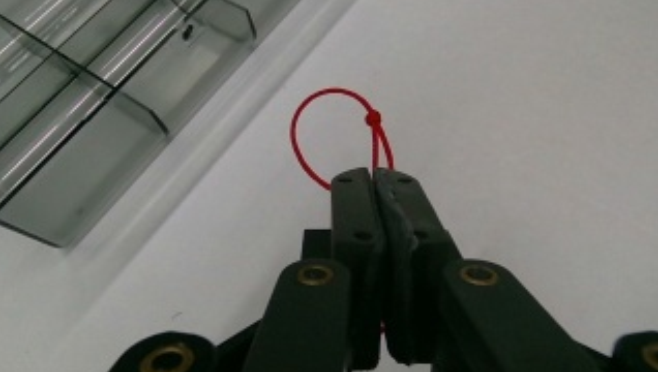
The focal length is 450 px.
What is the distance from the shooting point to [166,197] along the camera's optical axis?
0.186 metres

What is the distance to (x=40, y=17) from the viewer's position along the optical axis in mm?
240

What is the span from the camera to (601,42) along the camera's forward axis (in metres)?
0.193

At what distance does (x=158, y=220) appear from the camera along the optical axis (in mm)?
182

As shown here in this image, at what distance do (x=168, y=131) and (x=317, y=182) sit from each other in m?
0.070

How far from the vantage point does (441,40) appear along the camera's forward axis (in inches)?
8.05

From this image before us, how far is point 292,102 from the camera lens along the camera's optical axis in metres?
0.200

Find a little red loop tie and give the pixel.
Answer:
[334,131]

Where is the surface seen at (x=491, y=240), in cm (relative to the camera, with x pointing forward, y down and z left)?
(16.2, 2.0, -6.0)

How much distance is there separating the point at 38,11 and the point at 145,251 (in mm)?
158

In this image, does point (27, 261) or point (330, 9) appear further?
point (330, 9)

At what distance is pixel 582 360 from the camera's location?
0.055 m

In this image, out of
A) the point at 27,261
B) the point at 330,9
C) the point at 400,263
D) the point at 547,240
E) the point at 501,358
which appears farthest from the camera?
the point at 330,9

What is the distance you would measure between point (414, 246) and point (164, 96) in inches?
5.41

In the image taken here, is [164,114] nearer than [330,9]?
Yes

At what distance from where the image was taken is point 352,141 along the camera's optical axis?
18.8cm

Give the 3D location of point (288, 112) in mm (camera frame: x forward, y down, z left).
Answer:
(198, -32, 17)

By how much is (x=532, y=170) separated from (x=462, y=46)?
67mm
